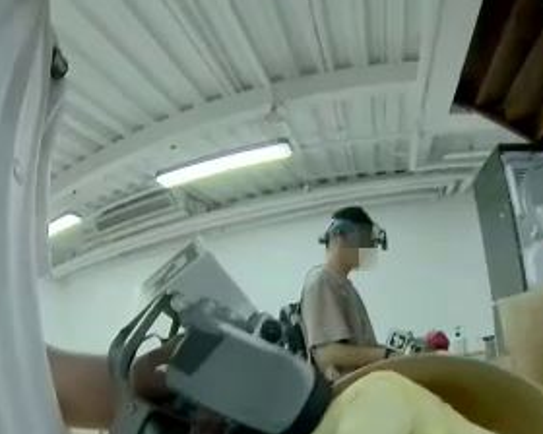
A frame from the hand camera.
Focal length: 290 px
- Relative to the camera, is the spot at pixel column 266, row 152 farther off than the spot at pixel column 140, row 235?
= nope
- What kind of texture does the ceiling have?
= The ceiling has a ribbed, corrugated look with parallel ridges.
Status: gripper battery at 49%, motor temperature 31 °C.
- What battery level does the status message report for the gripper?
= The gripper battery is at 49%.
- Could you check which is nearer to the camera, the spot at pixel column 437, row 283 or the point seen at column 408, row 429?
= point seen at column 408, row 429
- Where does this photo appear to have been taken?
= Indoors, in a workshop-like room
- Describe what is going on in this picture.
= A person wearing a dark cap, a head-mounted device and a short-sleeved shirt stands side-on in a white-walled room. In the foreground, a hand holds a bulky grey and black device, and something pale yellow sits at the bottom edge. Long lights hang from a ribbed ceiling overhead.
